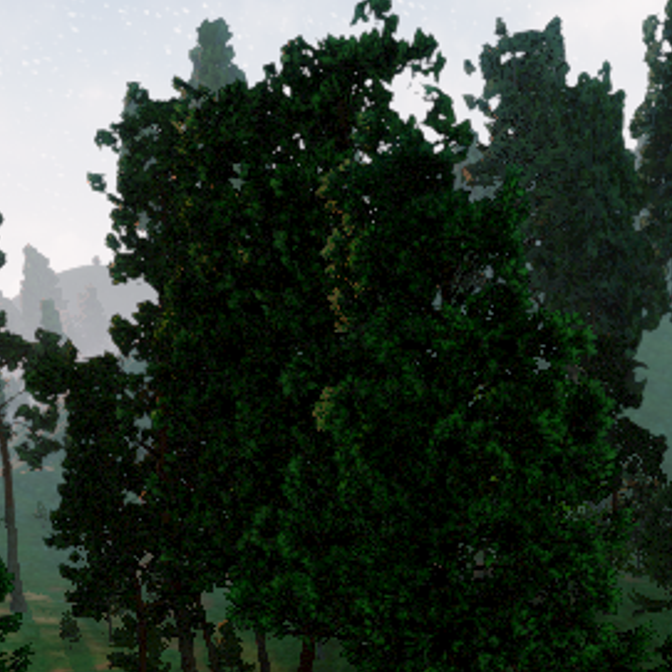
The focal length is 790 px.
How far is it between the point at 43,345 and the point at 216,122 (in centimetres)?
5408

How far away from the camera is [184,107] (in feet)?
111

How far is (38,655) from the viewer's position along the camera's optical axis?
64.7m

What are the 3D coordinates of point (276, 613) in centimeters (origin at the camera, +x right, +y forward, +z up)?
(-143, 1806, -666)

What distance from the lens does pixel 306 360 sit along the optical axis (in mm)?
22951

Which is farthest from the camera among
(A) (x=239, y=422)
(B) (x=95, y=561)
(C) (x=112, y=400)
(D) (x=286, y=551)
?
(C) (x=112, y=400)

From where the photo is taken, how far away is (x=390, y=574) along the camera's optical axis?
15.5 meters

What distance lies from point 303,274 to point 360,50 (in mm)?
6780

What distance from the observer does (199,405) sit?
30744 millimetres

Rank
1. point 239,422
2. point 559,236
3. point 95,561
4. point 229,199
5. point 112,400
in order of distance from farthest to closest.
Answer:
point 559,236, point 112,400, point 95,561, point 229,199, point 239,422

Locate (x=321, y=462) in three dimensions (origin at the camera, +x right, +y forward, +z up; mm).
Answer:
(-547, 29060, -4806)

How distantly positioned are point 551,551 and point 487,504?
72.9 inches

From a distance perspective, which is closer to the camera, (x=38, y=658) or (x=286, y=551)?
(x=286, y=551)

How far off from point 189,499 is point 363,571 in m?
17.4

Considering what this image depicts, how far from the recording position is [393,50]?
89.1ft

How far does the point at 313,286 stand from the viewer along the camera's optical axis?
25.5 meters

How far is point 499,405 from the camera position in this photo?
55.9 feet

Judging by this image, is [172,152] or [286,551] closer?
[286,551]

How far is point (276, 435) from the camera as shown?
2670 cm

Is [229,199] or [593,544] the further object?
[229,199]

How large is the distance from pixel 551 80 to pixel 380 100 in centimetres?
6288

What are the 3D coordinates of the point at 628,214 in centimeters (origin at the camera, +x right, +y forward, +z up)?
(2786, 7933, 1076)

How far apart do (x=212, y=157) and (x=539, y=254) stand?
186 ft
